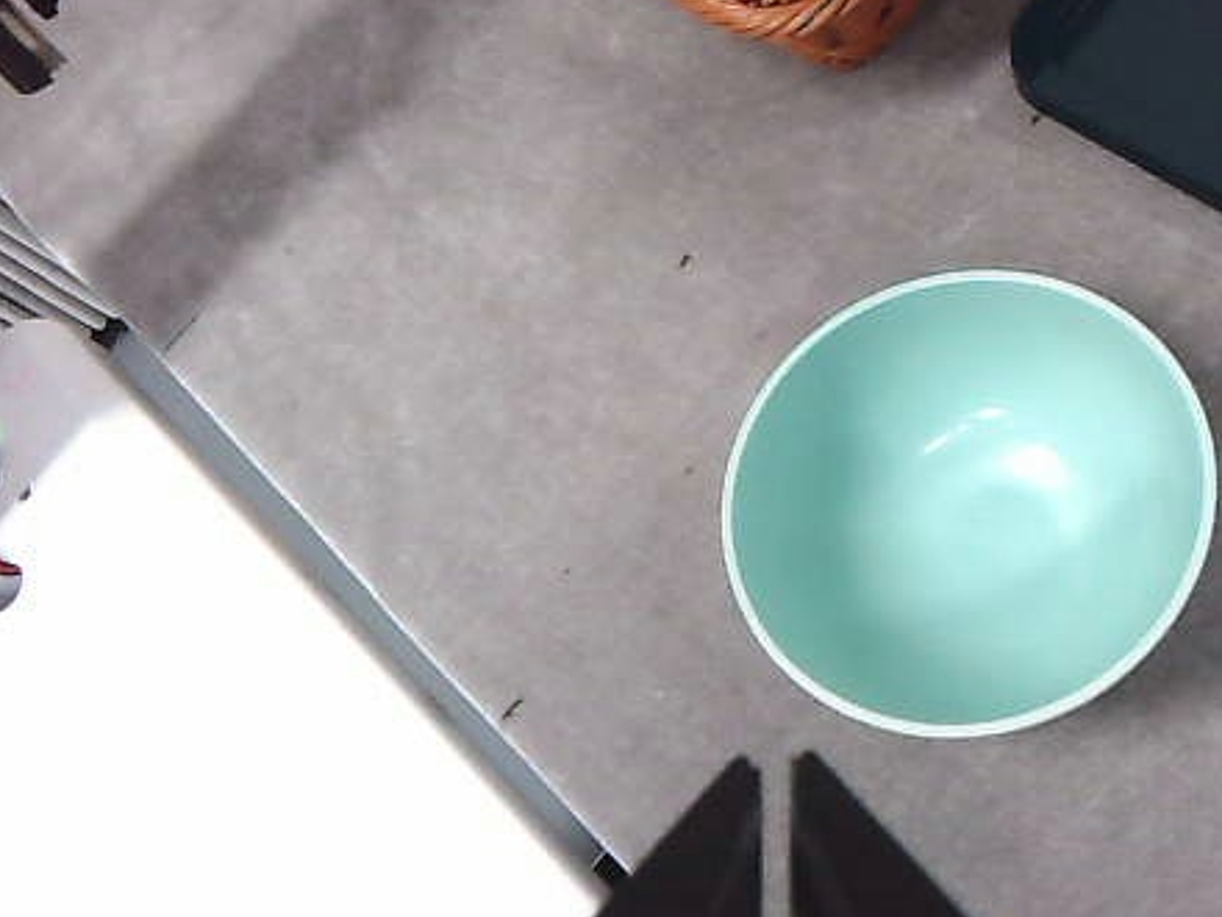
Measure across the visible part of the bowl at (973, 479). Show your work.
Real size: about 11.7 cm
Edge pixels: (723, 502), (1215, 502)
Size in pixels = 1215 - 723 = 492 px
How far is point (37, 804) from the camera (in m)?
0.433
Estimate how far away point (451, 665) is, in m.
0.395
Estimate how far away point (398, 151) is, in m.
0.485
